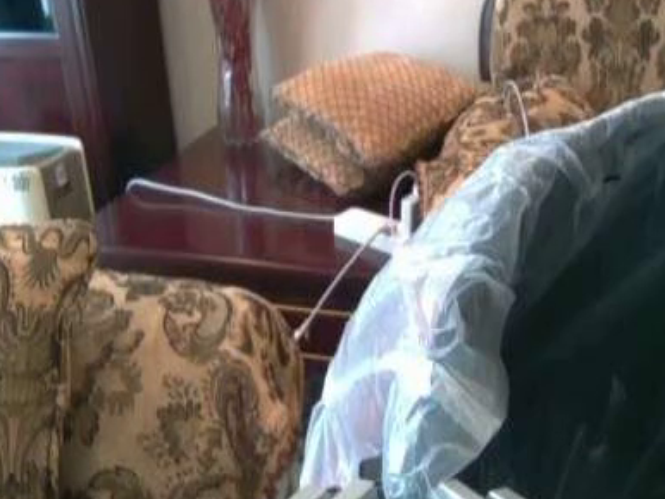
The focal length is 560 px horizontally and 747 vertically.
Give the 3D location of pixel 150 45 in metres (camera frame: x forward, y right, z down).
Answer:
(1.935, -0.601, -0.509)

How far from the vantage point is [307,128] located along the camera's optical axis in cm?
151.5

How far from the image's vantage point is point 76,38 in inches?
65.56

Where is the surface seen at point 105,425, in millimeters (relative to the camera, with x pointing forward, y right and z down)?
(601, -238, 140)

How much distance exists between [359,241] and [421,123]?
0.34m

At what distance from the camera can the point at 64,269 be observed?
23.50 inches

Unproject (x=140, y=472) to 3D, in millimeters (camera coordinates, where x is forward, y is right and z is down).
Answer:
(595, -201, 176)

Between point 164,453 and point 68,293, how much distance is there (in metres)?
0.16

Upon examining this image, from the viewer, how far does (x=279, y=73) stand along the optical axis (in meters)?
1.95

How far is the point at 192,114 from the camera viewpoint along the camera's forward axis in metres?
2.06

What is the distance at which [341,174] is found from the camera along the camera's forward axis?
1.42 m

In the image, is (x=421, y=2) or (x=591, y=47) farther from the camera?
(x=421, y=2)

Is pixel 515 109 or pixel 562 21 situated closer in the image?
pixel 515 109

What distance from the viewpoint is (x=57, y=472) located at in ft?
1.97

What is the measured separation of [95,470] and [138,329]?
0.12 m

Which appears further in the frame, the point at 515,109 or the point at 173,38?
the point at 173,38

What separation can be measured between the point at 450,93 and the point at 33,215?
3.568 feet

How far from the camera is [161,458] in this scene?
0.59 metres

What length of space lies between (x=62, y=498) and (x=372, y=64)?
1.17m

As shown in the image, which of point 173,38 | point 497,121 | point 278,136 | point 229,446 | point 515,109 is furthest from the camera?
point 173,38

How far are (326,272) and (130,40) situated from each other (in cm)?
104.4

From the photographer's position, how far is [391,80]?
1469 millimetres

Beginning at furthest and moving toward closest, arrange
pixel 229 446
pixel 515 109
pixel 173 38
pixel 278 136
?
pixel 173 38 → pixel 278 136 → pixel 515 109 → pixel 229 446
